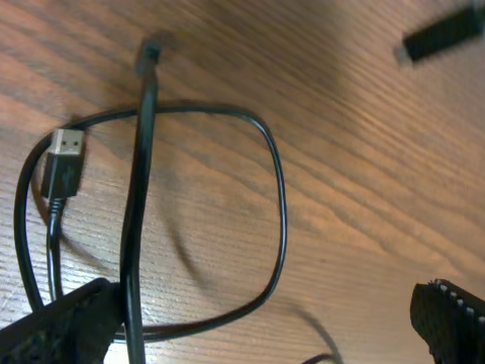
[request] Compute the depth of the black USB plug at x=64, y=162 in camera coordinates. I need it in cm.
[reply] 15.9 centimetres
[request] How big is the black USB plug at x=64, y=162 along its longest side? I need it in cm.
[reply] 3.4 centimetres
